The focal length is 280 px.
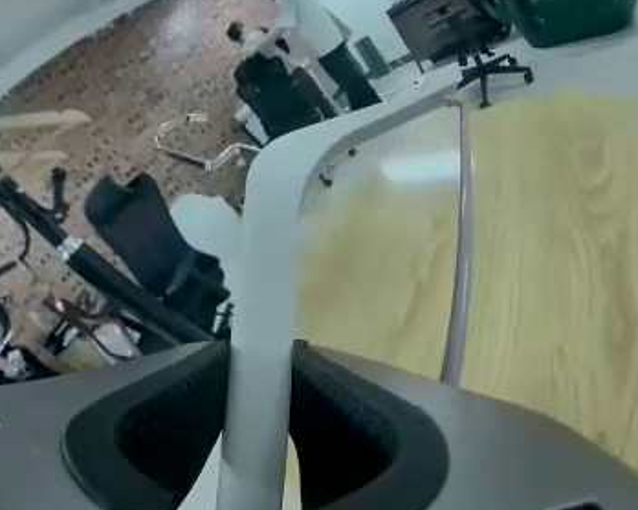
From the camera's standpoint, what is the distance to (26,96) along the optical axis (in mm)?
1845

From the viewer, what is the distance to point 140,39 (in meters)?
2.641

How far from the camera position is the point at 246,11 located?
12.095 ft

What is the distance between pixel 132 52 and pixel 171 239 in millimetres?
3202

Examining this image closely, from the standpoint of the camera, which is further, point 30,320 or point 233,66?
point 233,66

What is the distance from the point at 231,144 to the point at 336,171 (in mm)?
1789

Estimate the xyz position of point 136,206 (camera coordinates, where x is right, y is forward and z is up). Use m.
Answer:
(-1.077, 1.438, 0.259)

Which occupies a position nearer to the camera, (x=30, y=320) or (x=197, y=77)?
(x=30, y=320)

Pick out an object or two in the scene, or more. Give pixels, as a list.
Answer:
- clothes hanger [264,332]

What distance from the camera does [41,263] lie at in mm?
2330

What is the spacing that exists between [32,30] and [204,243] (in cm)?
365.7

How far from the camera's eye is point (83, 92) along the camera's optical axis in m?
2.313

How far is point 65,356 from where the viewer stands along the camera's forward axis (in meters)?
2.238

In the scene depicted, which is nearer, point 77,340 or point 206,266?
point 206,266

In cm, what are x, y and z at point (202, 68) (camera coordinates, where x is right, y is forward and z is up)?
(-165.4, 334.7, 274.5)

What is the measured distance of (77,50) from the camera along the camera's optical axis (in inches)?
83.57

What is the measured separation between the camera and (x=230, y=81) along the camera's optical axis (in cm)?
367.6

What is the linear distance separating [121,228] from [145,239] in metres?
0.172
